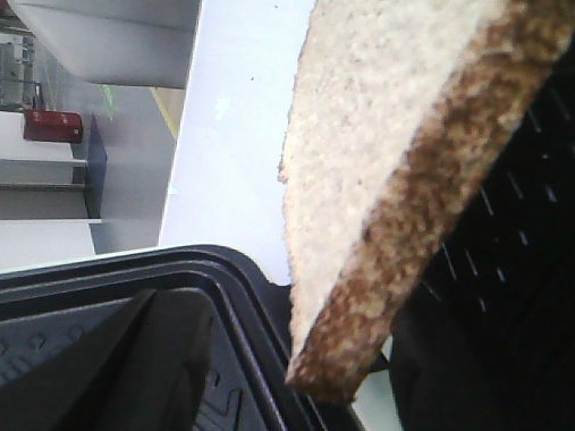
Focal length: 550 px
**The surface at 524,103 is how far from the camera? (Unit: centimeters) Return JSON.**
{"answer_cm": 7.8}

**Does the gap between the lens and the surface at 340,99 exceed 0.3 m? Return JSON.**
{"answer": false}

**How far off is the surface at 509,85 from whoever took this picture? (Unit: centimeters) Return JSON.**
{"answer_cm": 7.7}

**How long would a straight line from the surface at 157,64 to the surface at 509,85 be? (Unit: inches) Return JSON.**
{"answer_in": 47.8}

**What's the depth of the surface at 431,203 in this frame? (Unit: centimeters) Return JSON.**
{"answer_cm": 8.8}

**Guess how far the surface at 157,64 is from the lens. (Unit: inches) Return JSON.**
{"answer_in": 47.6}

